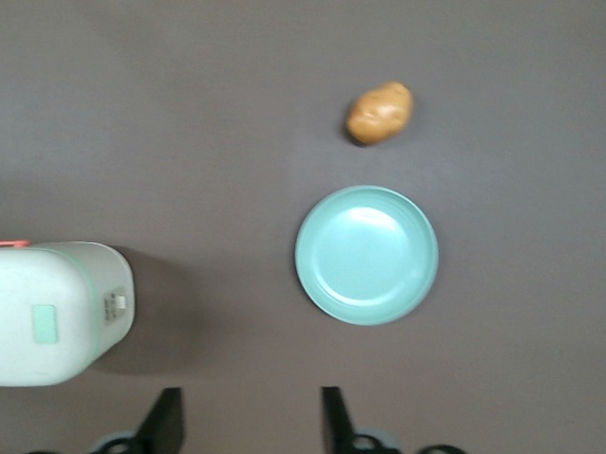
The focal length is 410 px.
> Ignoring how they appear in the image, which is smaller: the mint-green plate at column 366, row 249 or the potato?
The potato
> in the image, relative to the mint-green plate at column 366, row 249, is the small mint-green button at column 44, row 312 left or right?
Left
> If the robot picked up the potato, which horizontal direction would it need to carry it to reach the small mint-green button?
Left
